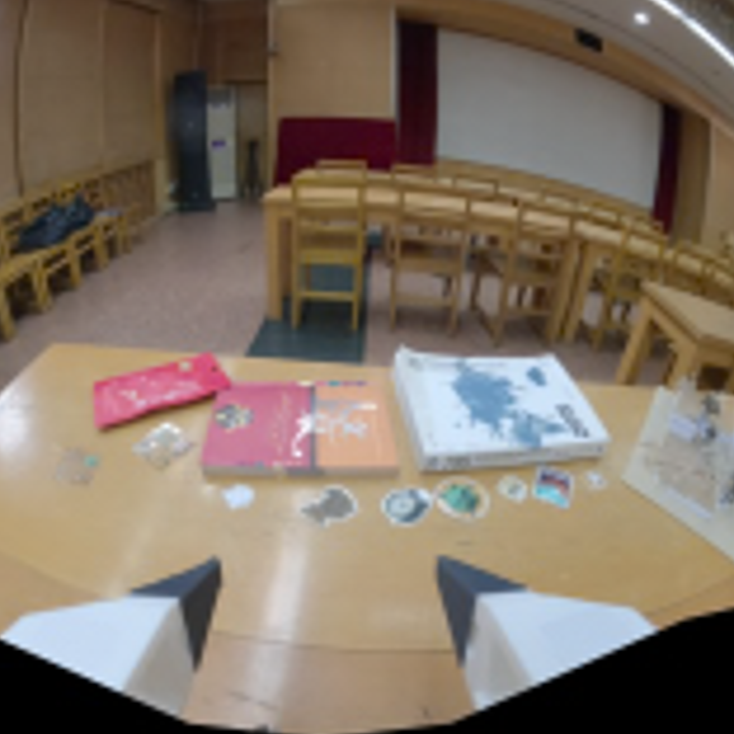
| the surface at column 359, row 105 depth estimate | 4.73 m. |
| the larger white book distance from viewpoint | 0.54 m. |
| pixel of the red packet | column 157, row 392 |
